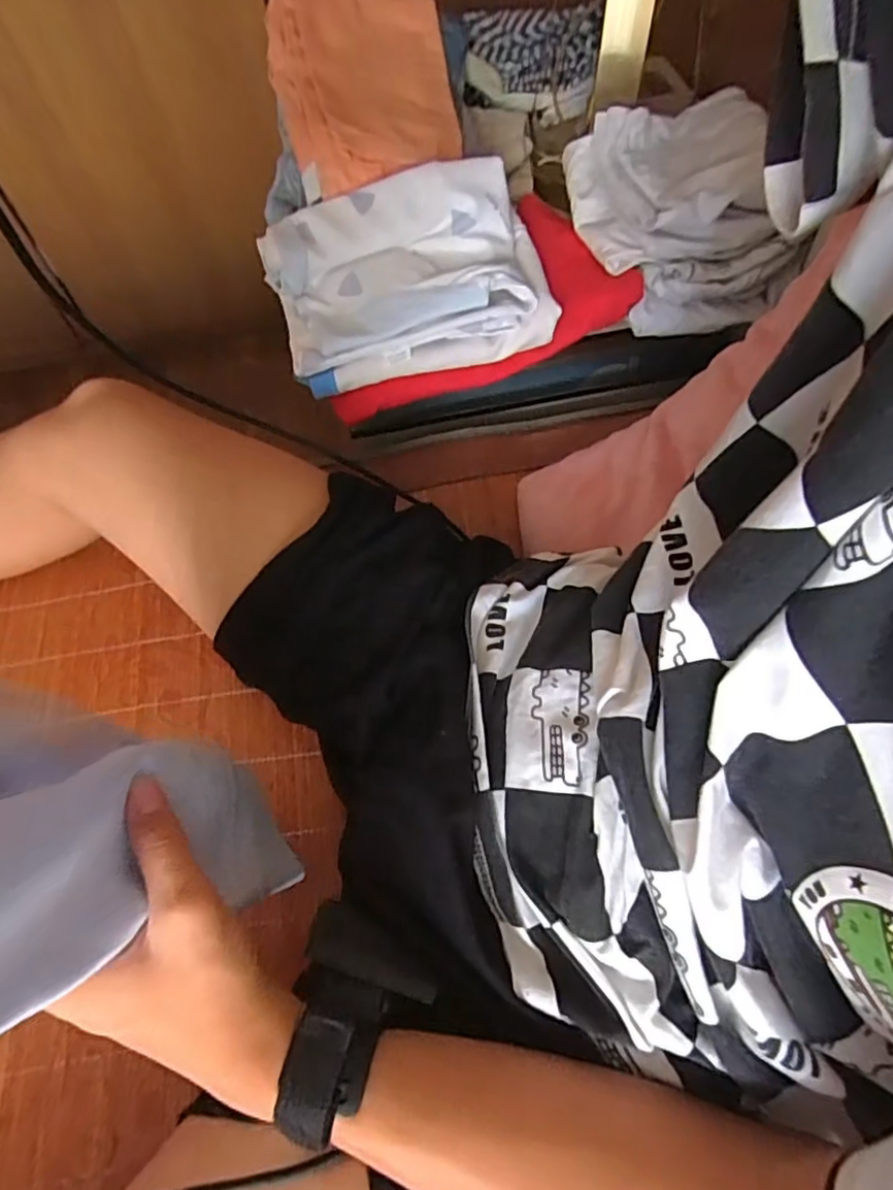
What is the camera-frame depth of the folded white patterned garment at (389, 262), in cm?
55.5
